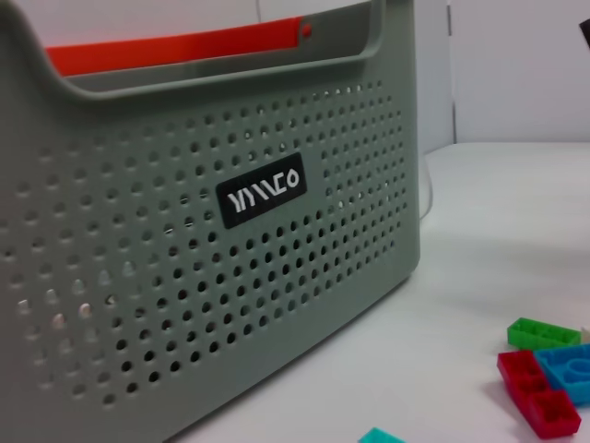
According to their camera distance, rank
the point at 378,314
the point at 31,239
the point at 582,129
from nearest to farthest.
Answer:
the point at 31,239 → the point at 378,314 → the point at 582,129

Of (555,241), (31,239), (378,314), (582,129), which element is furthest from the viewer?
(582,129)

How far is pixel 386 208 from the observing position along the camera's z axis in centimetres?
35.5

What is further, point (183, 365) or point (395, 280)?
point (395, 280)

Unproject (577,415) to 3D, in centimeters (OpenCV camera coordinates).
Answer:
(11.7, 7.7, 23.0)

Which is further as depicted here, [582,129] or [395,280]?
[582,129]

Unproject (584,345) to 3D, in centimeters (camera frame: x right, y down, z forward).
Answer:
(14.2, 5.8, 27.3)

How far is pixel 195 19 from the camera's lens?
0.536 m

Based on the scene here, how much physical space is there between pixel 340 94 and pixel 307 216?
0.070 meters

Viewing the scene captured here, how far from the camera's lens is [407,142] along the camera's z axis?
14.49 inches

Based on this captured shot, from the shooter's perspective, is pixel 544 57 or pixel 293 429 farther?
pixel 544 57

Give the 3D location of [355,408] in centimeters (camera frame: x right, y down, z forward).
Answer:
(3.2, 8.8, 27.1)

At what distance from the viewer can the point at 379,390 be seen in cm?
28.3

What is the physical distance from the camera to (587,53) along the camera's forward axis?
75.6cm

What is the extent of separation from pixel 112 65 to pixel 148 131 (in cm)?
28.6

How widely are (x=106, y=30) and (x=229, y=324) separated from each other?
12.75 inches

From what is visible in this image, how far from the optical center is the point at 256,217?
0.890 ft

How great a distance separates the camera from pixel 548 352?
27.2 cm

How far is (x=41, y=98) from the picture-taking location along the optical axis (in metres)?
0.197

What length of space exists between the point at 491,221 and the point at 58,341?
1.328 feet

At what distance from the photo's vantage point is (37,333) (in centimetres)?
20.7

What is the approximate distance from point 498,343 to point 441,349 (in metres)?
0.031

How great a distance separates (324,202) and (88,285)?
136mm
